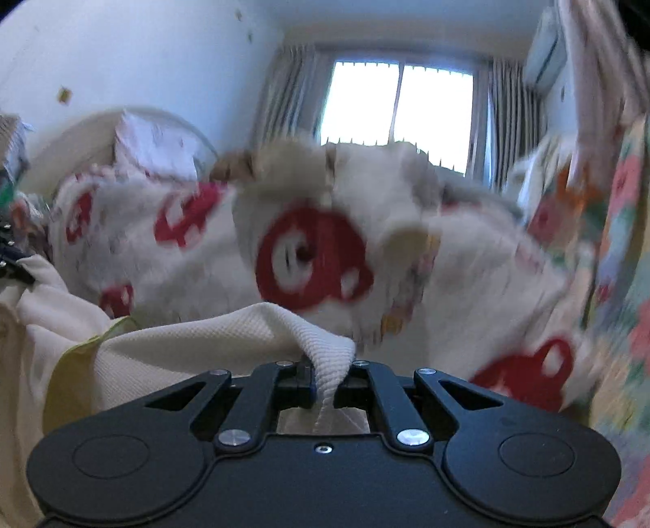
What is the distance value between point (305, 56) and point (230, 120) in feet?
3.632

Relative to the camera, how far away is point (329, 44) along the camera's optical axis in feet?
7.806

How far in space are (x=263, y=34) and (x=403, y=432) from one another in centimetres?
317.3

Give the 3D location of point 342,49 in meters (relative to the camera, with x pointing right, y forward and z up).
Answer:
(0.192, 2.425, 2.325)

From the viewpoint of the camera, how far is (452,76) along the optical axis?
2.177m

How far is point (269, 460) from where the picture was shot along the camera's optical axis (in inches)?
2.07

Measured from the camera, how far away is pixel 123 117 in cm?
122.1

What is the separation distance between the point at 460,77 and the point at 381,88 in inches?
30.60

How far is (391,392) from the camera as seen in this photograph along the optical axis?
0.253 ft

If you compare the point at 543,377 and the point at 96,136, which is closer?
the point at 543,377

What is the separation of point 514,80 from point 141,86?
2.902 meters

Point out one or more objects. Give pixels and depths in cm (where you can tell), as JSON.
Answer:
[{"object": "flowered quilt", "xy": [626, 243]}, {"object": "pillow", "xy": [154, 146], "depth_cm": 143.8}, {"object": "bright window", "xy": [398, 109]}]

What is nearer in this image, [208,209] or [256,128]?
[208,209]

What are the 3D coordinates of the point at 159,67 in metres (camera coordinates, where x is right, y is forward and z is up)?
(-1.026, 1.354, 1.331)

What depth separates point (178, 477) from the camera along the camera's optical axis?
0.043 metres

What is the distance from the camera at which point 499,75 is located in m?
1.923

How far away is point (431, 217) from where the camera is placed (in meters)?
0.502

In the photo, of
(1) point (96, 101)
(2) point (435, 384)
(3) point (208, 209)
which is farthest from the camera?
(1) point (96, 101)
